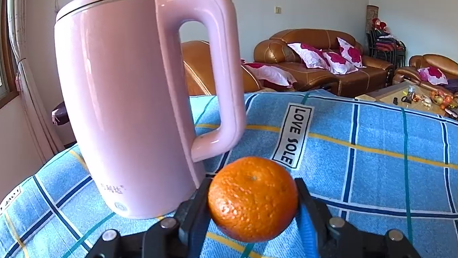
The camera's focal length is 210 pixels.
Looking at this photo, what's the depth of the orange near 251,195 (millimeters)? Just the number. 87
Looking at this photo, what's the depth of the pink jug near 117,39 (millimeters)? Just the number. 113
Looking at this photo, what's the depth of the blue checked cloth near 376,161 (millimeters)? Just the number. 216
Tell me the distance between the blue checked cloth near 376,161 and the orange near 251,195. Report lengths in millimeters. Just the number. 199
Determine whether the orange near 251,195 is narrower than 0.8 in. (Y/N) N
